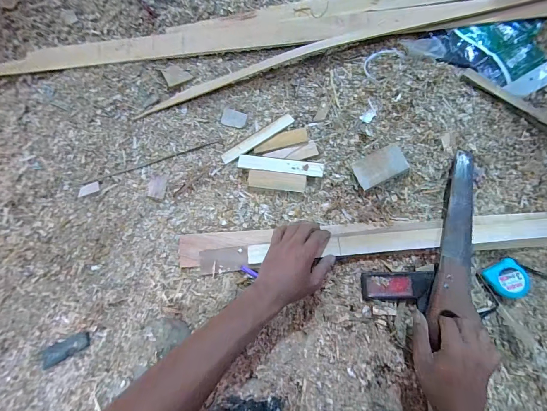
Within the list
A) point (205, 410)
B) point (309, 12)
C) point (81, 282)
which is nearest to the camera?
point (205, 410)

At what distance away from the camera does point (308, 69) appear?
553 mm

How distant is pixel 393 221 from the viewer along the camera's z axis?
476 mm

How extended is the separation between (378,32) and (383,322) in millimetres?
542

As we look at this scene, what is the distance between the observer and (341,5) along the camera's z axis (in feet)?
1.836

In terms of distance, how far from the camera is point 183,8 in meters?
0.584

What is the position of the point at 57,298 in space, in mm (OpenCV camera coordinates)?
(-363, 156, 478)

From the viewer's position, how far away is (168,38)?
580 millimetres

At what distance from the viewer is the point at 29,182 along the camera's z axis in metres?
0.512

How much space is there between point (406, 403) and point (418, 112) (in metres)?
0.491

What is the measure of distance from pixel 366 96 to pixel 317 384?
50.5cm

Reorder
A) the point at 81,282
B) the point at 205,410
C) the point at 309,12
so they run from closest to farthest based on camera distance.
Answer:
the point at 205,410 < the point at 81,282 < the point at 309,12

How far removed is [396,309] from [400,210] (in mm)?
164

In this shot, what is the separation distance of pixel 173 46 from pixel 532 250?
2.522 feet

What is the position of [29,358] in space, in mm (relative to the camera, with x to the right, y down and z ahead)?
(-391, 245, 459)

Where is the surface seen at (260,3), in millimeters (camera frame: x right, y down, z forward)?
(-26, -432, 588)

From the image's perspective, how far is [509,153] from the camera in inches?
19.45

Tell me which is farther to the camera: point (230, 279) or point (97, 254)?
point (97, 254)

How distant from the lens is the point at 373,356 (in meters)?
0.436

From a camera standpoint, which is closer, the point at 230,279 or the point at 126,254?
the point at 230,279

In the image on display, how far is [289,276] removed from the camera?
39.5 centimetres

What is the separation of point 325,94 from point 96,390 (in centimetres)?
64.1

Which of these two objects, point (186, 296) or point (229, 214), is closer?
point (186, 296)
